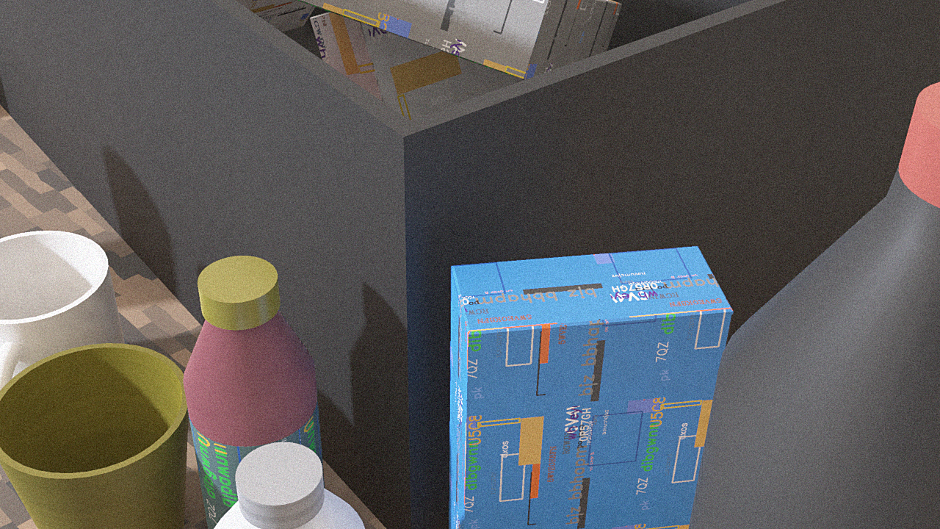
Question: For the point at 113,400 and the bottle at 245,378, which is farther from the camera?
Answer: point at 113,400

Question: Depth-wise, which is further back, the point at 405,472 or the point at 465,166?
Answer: point at 405,472

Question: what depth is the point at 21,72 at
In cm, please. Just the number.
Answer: 78.8

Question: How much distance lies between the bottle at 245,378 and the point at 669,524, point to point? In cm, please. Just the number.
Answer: 18.0

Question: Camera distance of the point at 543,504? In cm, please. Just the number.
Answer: 45.4

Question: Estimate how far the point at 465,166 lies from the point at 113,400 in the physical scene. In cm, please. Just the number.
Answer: 21.7

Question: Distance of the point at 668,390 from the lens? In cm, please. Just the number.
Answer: 42.8

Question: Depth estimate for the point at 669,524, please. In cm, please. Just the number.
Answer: 47.3

